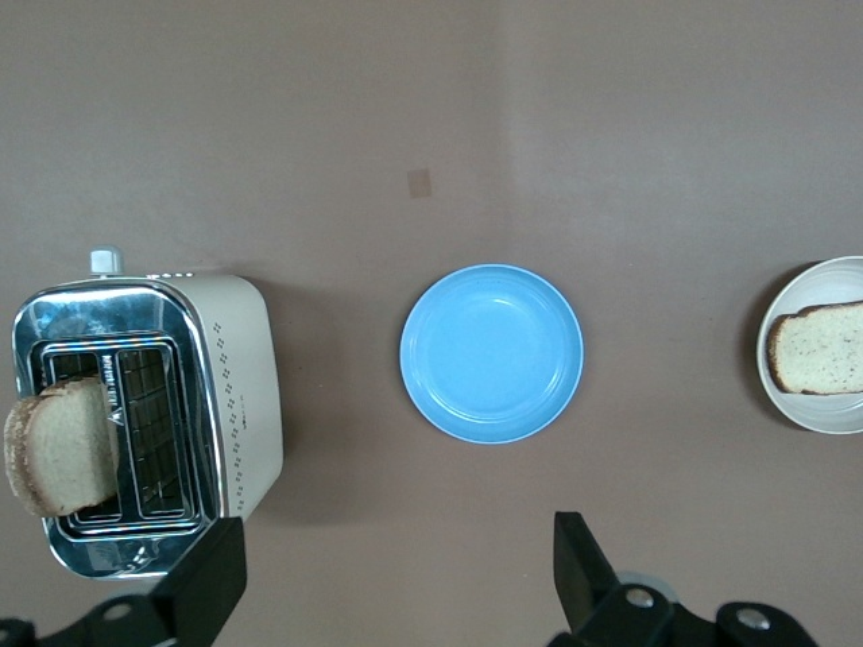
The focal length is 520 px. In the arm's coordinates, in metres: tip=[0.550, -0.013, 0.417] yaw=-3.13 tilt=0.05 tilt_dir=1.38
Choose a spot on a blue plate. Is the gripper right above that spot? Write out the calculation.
Blue plate: at (492, 347)
Where the gripper would land: (430, 333)
Offset right in the image ≈ 0.069 m
Offset up in the image ≈ -0.018 m
Image right, in the arm's axes = (cos(yaw), sin(yaw)) = (cos(-3.13), sin(-3.13)) = (-1.000, -0.012)
Image up, in the arm's axes = (-sin(yaw), cos(yaw)) = (0.012, -1.000)
Move = offset right × image right + offset up × image up = 0.069 × (-1.000, -0.012) + (-0.018) × (0.012, -1.000) = (-0.069, 0.017) m
New position = tip + move = (0.550, -0.013) + (-0.069, 0.017) = (0.481, 0.004) m
Length of the move = √((-0.069)² + 0.017²) = 0.071 m
Lined up (within 0.02 m)? 0.071 ≥ 0.02, so no
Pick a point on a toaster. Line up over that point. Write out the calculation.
Toaster: at (178, 343)
Where the gripper would land: (430, 333)
Offset right in the image ≈ -0.193 m
Offset up in the image ≈ 0.021 m
Image right, in the arm's axes = (cos(yaw), sin(yaw)) = (cos(-3.13), sin(-3.13)) = (-1.000, -0.012)
Image up, in the arm's axes = (-sin(yaw), cos(yaw)) = (0.012, -1.000)
Move = offset right × image right + offset up × image up = -0.193 × (-1.000, -0.012) + 0.021 × (0.012, -1.000) = (0.193, -0.019) m
New position = tip + move = (0.550, -0.013) + (0.193, -0.019) = (0.743, -0.032) m
Length of the move = √(0.193² + (-0.019)²) = 0.194 m
Lined up to begin with (within 0.02 m)? 0.194 ≥ 0.02, so no
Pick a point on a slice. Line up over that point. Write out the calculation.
Slice: at (58, 434)
Where the gripper would land: (430, 333)
Offset right in the image ≈ -0.277 m
Offset up in the image ≈ -0.044 m
Image right, in the arm's axes = (cos(yaw), sin(yaw)) = (cos(-3.13), sin(-3.13)) = (-1.000, -0.012)
Image up, in the arm's axes = (-sin(yaw), cos(yaw)) = (0.012, -1.000)
Move = offset right × image right + offset up × image up = -0.277 × (-1.000, -0.012) + (-0.044) × (0.012, -1.000) = (0.276, 0.047) m
New position = tip + move = (0.550, -0.013) + (0.276, 0.047) = (0.826, 0.034) m
Length of the move = √(0.276² + 0.047²) = 0.280 m
Lined up to begin with (within 0.02 m)? 0.280 ≥ 0.02, so no
